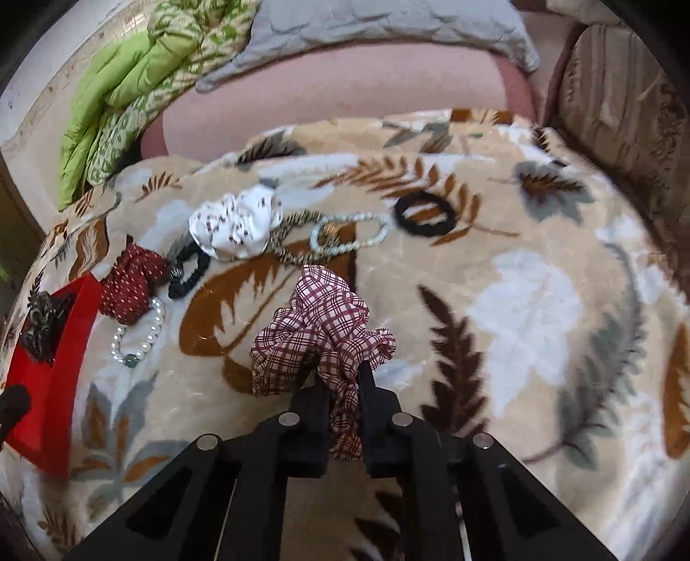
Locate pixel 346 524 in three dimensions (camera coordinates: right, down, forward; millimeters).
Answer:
(3, 114, 98)

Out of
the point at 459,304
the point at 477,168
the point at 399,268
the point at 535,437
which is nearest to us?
the point at 535,437

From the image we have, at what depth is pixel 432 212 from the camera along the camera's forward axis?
217 millimetres

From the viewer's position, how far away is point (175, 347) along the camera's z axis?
169 millimetres

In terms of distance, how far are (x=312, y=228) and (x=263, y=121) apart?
274 mm

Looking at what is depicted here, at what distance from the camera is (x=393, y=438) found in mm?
70

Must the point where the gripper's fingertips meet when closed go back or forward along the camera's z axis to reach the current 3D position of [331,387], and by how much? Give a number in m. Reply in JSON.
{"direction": "back", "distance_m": 0.033}

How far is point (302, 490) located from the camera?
11.2 centimetres

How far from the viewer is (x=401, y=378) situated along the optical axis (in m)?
0.142

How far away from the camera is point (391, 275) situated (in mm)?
185

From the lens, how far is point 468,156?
0.277m

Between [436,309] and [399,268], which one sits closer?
[436,309]

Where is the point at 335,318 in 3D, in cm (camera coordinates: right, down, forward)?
(-0.2, 0.8, 11.6)

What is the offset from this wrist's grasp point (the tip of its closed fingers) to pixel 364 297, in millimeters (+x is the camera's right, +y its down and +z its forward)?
(16, -38, 49)

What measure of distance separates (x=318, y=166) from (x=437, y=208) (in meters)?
0.153

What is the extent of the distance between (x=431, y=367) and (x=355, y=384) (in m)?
0.062

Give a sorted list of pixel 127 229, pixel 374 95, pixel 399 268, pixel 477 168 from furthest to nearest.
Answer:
pixel 374 95 > pixel 127 229 > pixel 477 168 > pixel 399 268

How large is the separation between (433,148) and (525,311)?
25.1 centimetres

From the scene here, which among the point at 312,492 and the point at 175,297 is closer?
the point at 312,492

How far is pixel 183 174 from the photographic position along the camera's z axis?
340 mm

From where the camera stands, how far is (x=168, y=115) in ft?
1.052

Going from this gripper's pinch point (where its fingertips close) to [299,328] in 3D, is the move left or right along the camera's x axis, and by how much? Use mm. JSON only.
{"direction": "left", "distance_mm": 20}

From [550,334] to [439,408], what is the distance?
9.5 centimetres

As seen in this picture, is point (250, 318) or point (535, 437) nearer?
point (535, 437)

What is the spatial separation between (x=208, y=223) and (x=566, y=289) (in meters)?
0.295

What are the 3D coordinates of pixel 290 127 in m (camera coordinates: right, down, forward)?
(-0.075, -0.259, 0.335)

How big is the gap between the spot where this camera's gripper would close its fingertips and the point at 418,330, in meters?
0.057
